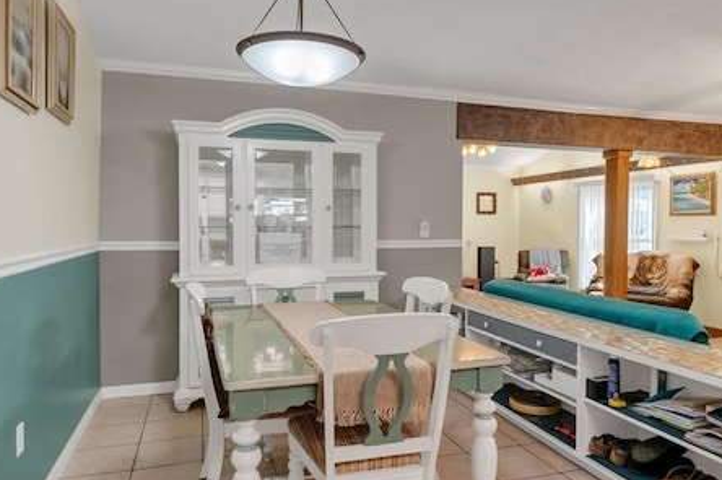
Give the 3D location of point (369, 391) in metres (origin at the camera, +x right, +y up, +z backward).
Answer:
(0.03, -0.45, -1.60)

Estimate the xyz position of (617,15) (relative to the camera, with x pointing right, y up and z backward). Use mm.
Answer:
(1553, 1360, -3176)

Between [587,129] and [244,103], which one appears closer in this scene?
[244,103]

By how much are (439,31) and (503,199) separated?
5816mm

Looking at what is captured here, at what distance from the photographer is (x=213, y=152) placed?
3450 millimetres

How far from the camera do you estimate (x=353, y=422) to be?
1627 mm

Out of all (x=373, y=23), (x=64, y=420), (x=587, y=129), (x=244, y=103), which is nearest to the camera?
(x=64, y=420)

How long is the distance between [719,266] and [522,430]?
164 inches

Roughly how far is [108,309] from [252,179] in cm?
132

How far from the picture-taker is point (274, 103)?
152 inches

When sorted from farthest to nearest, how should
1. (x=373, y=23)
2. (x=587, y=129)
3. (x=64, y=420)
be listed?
(x=587, y=129) > (x=373, y=23) > (x=64, y=420)

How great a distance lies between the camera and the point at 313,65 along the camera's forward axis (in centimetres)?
195

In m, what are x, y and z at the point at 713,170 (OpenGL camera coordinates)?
(3.93, 0.78, -5.86)

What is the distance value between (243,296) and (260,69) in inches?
71.4

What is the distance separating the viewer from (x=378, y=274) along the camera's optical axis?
373 centimetres

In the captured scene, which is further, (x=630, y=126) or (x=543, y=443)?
(x=630, y=126)

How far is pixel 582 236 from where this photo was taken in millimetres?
7663

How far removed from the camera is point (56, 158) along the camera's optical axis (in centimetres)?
249

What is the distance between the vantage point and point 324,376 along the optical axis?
5.10 feet

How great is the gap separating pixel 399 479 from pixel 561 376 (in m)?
1.40

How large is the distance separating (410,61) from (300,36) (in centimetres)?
202

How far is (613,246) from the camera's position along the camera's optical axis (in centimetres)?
481

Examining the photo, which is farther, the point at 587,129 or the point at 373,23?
the point at 587,129
